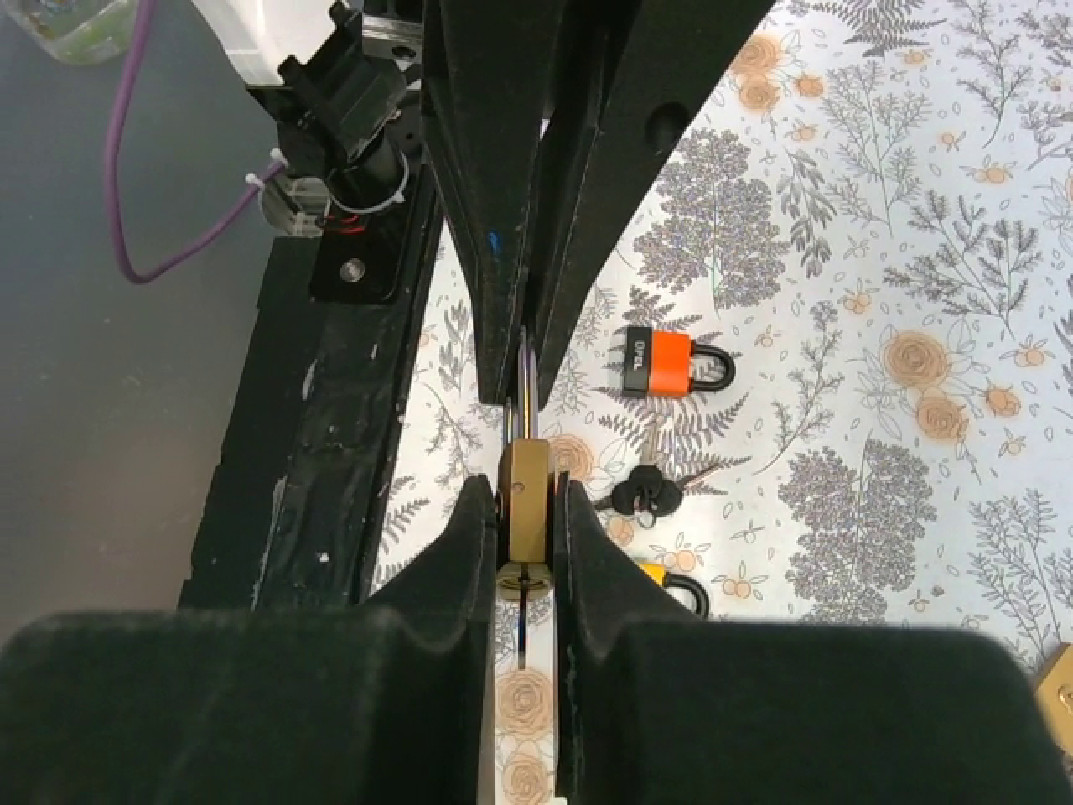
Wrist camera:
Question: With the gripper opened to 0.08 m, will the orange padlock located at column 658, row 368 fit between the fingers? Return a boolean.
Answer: true

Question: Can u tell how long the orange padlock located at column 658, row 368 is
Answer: about 7.3 cm

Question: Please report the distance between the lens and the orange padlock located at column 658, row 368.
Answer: about 42.0 cm

